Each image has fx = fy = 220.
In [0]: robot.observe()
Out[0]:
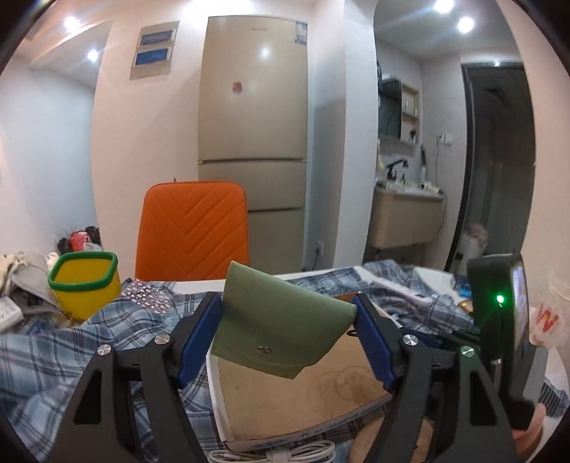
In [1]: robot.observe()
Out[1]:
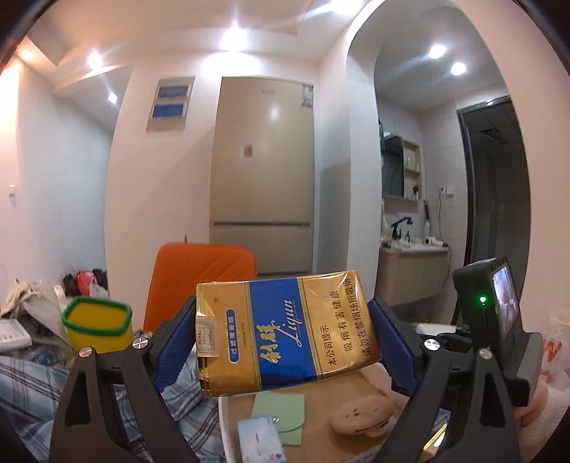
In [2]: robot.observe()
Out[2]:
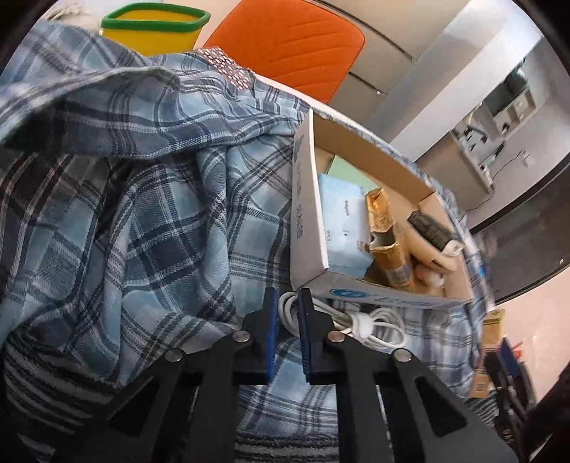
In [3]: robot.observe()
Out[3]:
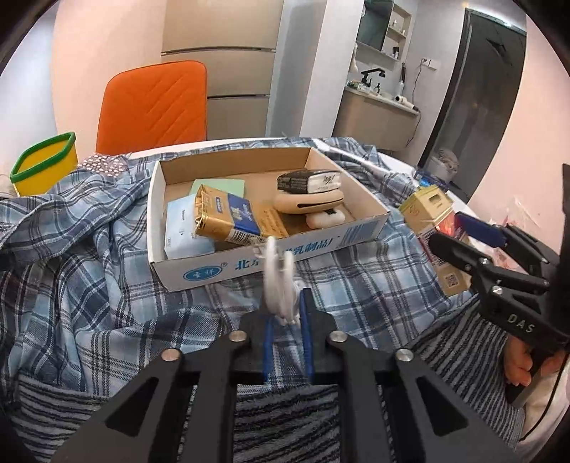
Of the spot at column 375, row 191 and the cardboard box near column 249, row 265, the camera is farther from the spot at column 375, row 191.
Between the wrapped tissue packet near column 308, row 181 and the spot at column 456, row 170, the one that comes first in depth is the wrapped tissue packet near column 308, row 181.
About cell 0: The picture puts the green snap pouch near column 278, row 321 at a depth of 11 centimetres.
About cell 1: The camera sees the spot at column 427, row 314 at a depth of 177 centimetres.
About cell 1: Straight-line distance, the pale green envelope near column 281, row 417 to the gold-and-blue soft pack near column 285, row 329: 23 centimetres.
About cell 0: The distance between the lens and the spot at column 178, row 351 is 7 centimetres.
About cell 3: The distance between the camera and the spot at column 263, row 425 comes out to 8 centimetres.
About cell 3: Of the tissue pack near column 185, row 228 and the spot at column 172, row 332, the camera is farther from the tissue pack near column 185, row 228.
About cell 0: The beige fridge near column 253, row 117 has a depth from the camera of 89 centimetres.
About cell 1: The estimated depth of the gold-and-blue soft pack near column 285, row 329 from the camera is 9 centimetres.
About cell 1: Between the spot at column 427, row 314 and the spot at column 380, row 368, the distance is 206 centimetres.
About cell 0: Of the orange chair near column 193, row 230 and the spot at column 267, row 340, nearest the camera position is the spot at column 267, row 340.
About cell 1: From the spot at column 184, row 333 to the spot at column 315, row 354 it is 6 centimetres.
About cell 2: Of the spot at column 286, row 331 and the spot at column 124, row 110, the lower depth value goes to the spot at column 124, row 110.
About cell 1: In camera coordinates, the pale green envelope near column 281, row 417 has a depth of 21 centimetres.
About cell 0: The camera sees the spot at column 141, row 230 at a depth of 58 centimetres.
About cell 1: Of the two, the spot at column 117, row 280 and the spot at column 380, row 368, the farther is the spot at column 117, row 280.
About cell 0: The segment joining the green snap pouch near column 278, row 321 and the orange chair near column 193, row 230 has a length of 54 centimetres.
